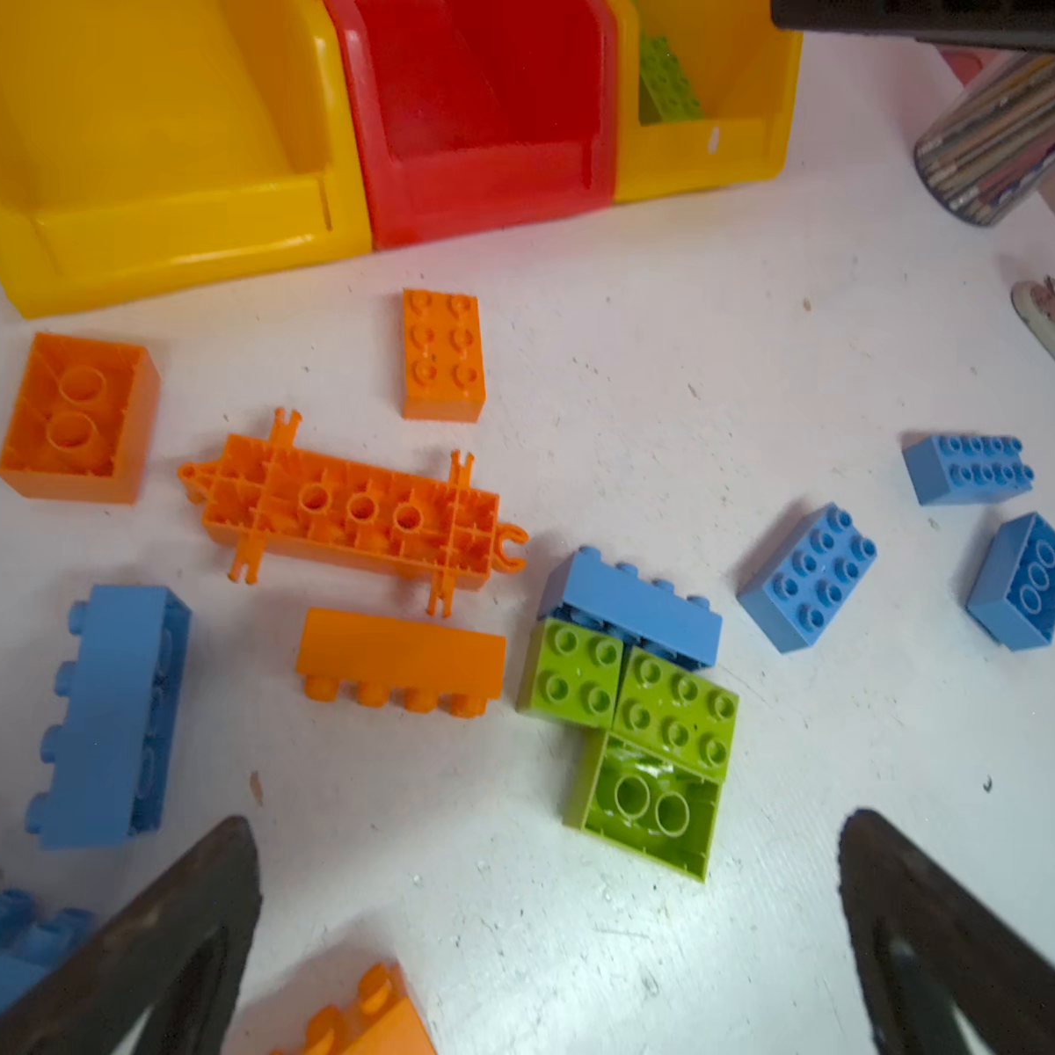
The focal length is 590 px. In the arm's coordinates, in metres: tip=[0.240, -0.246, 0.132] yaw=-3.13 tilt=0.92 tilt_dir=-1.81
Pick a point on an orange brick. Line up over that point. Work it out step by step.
Orange brick: pixel (76, 445)
Going straight down, the gripper lands at: (423, 826)
Offset right in the picture ≈ -0.124 m
Offset up in the picture ≈ 0.108 m
Picture right, in the arm's axes = (cos(yaw), sin(yaw)) = (cos(-3.13), sin(-3.13)) = (-1.000, -0.012)
Picture up, in the arm's axes = (-sin(yaw), cos(yaw)) = (0.012, -1.000)
Move = offset right × picture right + offset up × picture up = -0.124 × (-1.000, -0.012) + 0.108 × (0.012, -1.000) = (0.125, -0.107) m
Goal = tip + move = (0.240, -0.246) + (0.125, -0.107) = (0.365, -0.353) m
Distance to move = √(0.125² + (-0.107)²) = 0.165 m
Lined up before the move (within 0.02 m)? 0.165 ≥ 0.02, so no
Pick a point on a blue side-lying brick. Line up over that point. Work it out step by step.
Blue side-lying brick: pixel (1014, 606)
Going straight down, the gripper lands at: (423, 826)
Offset right in the picture ≈ 0.274 m
Offset up in the picture ≈ 0.087 m
Picture right, in the arm's axes = (cos(yaw), sin(yaw)) = (cos(-3.13), sin(-3.13)) = (-1.000, -0.012)
Picture up, in the arm's axes = (-sin(yaw), cos(yaw)) = (0.012, -1.000)
Move = offset right × picture right + offset up × picture up = 0.274 × (-1.000, -0.012) + 0.087 × (0.012, -1.000) = (-0.273, -0.090) m
Goal = tip + move = (0.240, -0.246) + (-0.273, -0.090) = (-0.033, -0.336) m
Distance to move = √((-0.273)² + (-0.090)²) = 0.287 m
Lined up before the move (within 0.02 m)? 0.287 ≥ 0.02, so no
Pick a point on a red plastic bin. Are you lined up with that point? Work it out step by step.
Red plastic bin: pixel (480, 82)
Going straight down, the gripper lands at: (423, 826)
Offset right in the picture ≈ 0.002 m
Offset up in the picture ≈ 0.345 m
Picture right, in the arm's axes = (cos(yaw), sin(yaw)) = (cos(-3.13), sin(-3.13)) = (-1.000, -0.012)
Picture up, in the arm's axes = (-sin(yaw), cos(yaw)) = (0.012, -1.000)
Move = offset right × picture right + offset up × picture up = 0.002 × (-1.000, -0.012) + 0.345 × (0.012, -1.000) = (0.002, -0.345) m
Goal = tip + move = (0.240, -0.246) + (0.002, -0.345) = (0.242, -0.591) m
Distance to move = √(0.002² + (-0.345)²) = 0.345 m
Lined up (within 0.02 m)? 0.345 ≥ 0.02, so no
